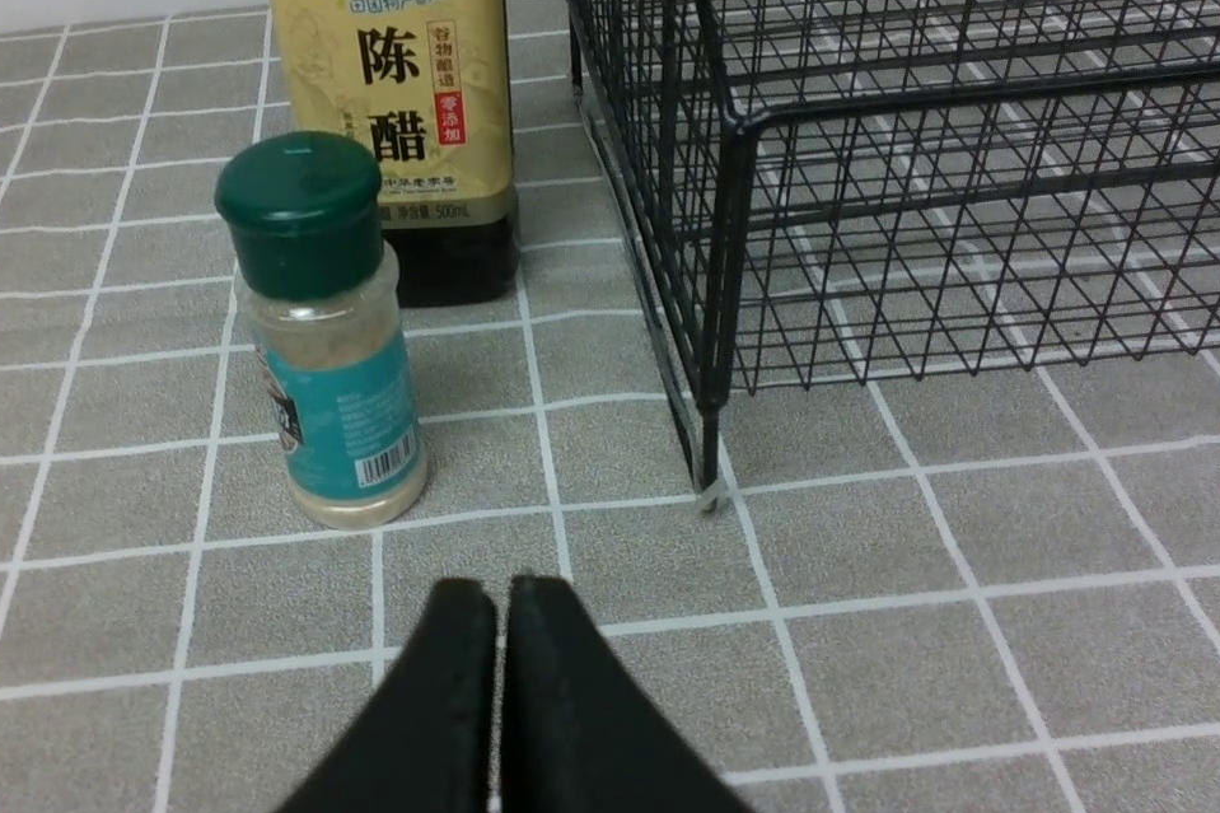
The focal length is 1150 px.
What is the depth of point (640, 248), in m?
0.364
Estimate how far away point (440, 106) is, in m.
0.315
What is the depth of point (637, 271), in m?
0.373
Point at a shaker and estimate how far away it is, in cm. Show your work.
Position in the image: (325, 337)
Endpoints: (255, 345), (398, 316)
Span in pixels = √((398 − 255)² + (345 − 316)²) = 146 px
Real span ≈ 3.3 cm
Depth = focal length × real span / span in pixels = 1150 × 3.3 / 146 = 26.0 cm
